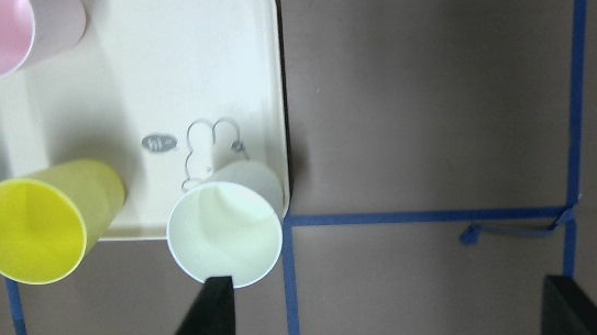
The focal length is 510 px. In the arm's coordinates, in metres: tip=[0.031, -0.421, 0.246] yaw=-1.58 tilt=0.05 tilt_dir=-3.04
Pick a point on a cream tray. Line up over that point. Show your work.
Cream tray: at (164, 58)
Where the gripper would land: (369, 125)
Offset right in the picture ≈ -0.159 m
Offset up in the picture ≈ 0.058 m
Picture right, in the arm's axes = (cos(yaw), sin(yaw)) = (cos(-1.58), sin(-1.58)) = (-0.009, -1.000)
Picture up, in the arm's axes = (-sin(yaw), cos(yaw)) = (1.000, -0.009)
Move = offset right × picture right + offset up × picture up = -0.159 × (-0.009, -1.000) + 0.058 × (1.000, -0.009) = (0.059, 0.158) m
Goal = tip + move = (0.031, -0.421) + (0.059, 0.158) = (0.090, -0.263) m
Distance to move = √(0.059² + 0.158²) = 0.169 m
Lined up to begin with (within 0.02 m)? 0.169 ≥ 0.02, so no
